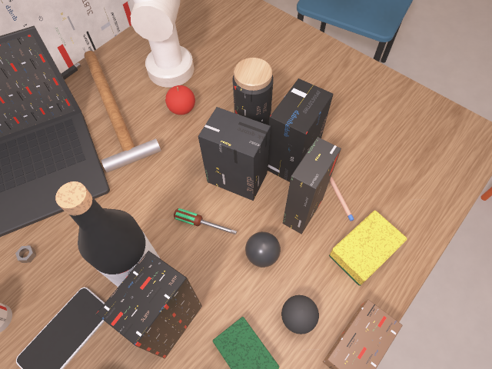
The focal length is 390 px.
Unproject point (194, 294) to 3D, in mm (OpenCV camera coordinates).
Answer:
(-72, 156, 545)

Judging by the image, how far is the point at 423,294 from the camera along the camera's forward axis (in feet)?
5.04

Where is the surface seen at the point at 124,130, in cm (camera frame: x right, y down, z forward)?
(-24.1, -10.7, 76.4)

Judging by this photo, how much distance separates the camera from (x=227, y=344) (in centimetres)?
57.2

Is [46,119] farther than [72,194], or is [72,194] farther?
[46,119]

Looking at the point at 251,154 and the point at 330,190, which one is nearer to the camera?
the point at 251,154

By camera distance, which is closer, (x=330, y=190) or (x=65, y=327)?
(x=65, y=327)

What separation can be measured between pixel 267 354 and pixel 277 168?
318 millimetres

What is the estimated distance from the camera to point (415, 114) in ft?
2.64

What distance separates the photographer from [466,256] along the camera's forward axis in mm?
1610

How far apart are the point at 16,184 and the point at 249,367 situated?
21.01 inches

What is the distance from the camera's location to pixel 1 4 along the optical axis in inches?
31.41

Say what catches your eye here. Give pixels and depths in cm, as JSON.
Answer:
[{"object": "phone", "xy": [64, 334], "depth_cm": 59.7}, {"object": "box", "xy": [296, 126], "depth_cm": 59.3}]

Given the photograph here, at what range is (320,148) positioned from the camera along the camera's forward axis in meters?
0.56

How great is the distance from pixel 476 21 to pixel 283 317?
2470 mm

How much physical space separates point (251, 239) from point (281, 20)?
59.7 cm

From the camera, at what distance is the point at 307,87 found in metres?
0.63

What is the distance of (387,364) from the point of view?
4.646 ft
